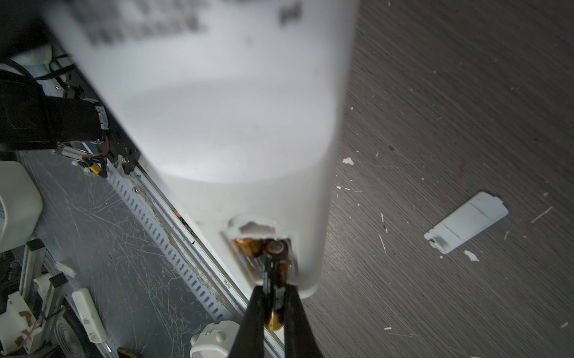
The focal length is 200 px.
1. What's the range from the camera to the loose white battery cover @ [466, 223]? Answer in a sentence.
The depth is 7.1 in.
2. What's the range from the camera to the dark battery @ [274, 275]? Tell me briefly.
Approximately 3.2 in.
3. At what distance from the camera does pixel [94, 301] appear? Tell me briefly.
Approximately 19.6 in.
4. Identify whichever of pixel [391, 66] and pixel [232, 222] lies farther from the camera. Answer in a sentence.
It would be pixel [391, 66].
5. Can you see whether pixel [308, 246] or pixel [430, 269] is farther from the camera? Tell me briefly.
Pixel [430, 269], by depth.
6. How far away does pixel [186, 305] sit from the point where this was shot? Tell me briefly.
Depth: 14.0 in.
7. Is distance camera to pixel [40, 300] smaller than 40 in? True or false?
True.
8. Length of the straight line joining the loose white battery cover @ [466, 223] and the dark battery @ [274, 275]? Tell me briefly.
Estimated: 7.9 in.
